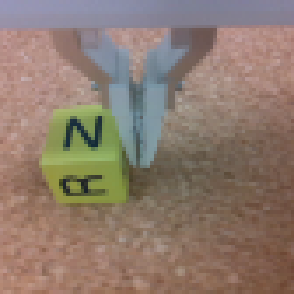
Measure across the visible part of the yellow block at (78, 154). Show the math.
Actual size ≈ 4.0 cm
Edge pixels: (43, 154), (124, 154)
Size in pixels = 124 − 43 = 81 px
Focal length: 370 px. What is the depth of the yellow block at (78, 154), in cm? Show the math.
Distance from the camera = focal length × actual size / size in pixels = 370 × 4.0 / 81 = 18.3 cm
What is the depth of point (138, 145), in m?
0.18
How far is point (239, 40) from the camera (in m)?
0.27
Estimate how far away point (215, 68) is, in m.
0.25
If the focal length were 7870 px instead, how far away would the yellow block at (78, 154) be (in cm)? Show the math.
Distance from the camera = focal length × actual size / size in pixels = 7870 × 4.0 / 81 = 388.6 cm
